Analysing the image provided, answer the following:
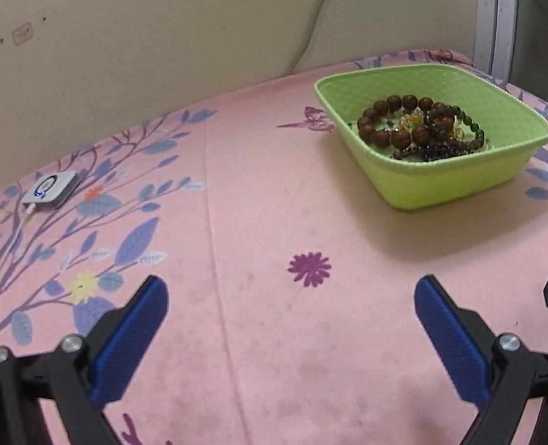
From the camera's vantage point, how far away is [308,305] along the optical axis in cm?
16.4

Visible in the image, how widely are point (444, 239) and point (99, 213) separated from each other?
0.296m

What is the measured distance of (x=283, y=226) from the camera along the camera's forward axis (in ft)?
0.688

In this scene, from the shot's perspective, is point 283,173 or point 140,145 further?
point 140,145

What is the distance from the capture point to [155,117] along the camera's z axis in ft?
1.279

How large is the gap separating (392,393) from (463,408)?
0.127ft

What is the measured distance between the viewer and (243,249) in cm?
20.2

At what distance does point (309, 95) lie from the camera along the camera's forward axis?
37.3 cm

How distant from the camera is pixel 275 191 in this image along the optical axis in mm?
238

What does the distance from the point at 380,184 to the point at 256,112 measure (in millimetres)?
220

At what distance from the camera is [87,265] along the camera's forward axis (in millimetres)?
214

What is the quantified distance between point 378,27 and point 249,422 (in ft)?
1.643

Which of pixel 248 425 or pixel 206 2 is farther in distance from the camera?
pixel 206 2

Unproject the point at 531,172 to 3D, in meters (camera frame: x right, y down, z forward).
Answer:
(0.228, -0.039, 0.194)

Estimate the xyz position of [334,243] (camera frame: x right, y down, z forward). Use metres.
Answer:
(0.038, 0.014, 0.191)

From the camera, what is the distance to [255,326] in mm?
161

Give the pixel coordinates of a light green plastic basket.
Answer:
[472, 178]

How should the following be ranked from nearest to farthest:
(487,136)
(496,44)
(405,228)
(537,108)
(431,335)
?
(431,335) → (405,228) → (487,136) → (537,108) → (496,44)
